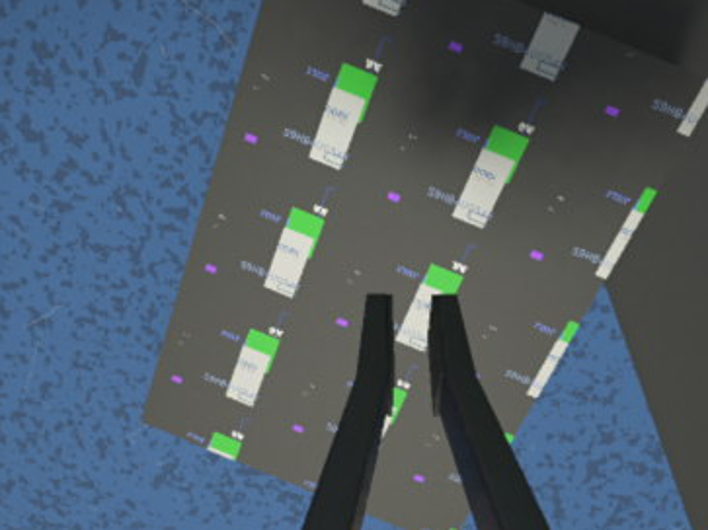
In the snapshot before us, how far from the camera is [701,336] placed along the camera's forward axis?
242mm

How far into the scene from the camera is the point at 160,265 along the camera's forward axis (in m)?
0.27

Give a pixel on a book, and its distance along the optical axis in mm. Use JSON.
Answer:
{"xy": [410, 197], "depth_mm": 207}

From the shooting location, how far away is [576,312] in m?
0.21

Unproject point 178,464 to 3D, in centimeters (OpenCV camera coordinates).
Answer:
(-8.2, 9.4, 30.8)

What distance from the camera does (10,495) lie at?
1.095 ft

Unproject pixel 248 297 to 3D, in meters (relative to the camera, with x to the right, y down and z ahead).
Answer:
(-0.037, 0.011, 0.231)

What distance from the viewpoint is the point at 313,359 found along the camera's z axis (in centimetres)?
23.6

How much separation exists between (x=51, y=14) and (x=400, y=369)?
0.18 m

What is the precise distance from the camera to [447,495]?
249mm

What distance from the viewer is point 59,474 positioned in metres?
0.32

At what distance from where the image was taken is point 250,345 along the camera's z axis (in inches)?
9.39
